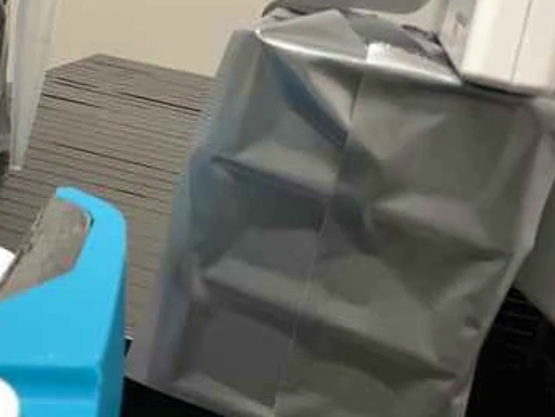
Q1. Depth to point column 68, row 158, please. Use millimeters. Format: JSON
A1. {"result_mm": 377}

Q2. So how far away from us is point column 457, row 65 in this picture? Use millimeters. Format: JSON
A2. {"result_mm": 167}

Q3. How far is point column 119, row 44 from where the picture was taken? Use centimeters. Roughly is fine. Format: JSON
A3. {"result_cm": 87}

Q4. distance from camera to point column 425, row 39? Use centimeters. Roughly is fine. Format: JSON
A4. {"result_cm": 19}

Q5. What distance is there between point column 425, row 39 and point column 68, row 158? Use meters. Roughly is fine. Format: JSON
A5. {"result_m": 0.24}

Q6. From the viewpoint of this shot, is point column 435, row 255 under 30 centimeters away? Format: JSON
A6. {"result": true}

